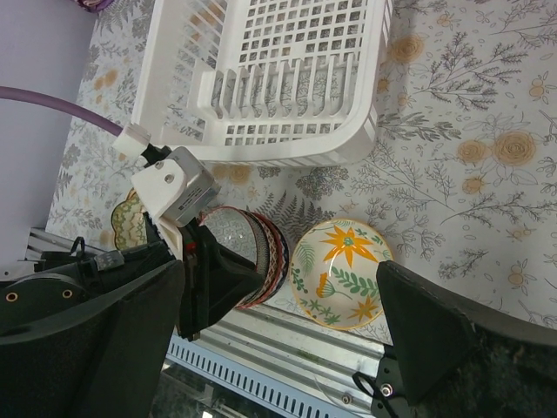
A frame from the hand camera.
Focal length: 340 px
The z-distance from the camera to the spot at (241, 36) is 556 millimeters.
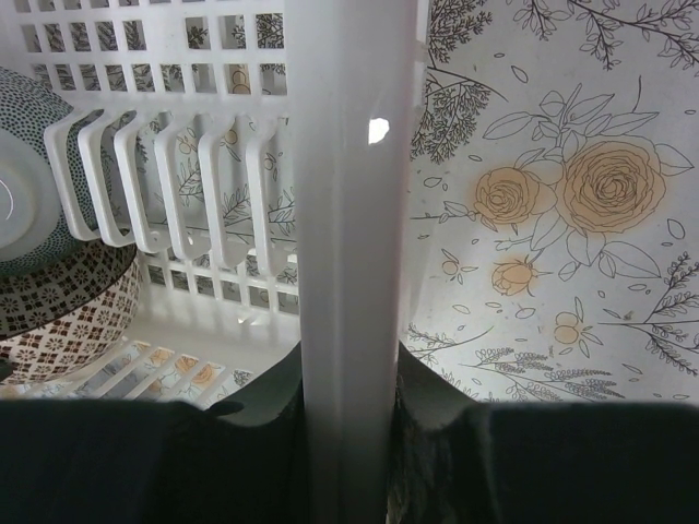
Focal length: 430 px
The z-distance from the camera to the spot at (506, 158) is 187 millimeters.
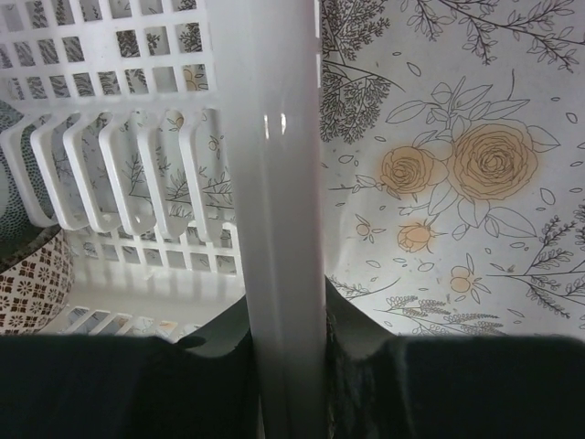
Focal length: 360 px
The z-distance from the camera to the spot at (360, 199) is 211 millimeters.
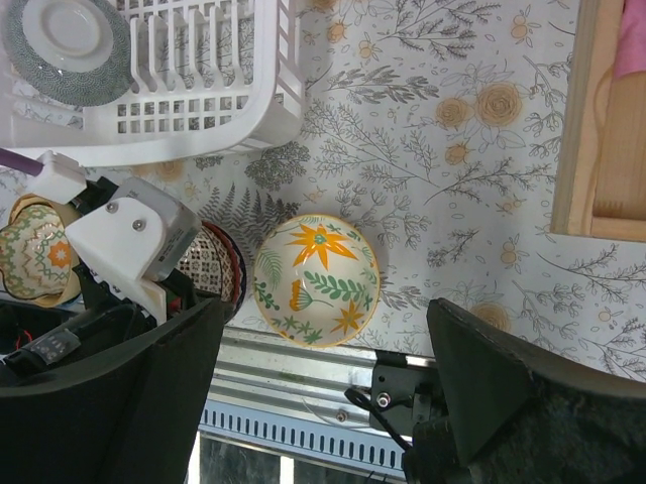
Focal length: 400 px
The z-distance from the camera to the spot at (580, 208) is 300 millimeters.
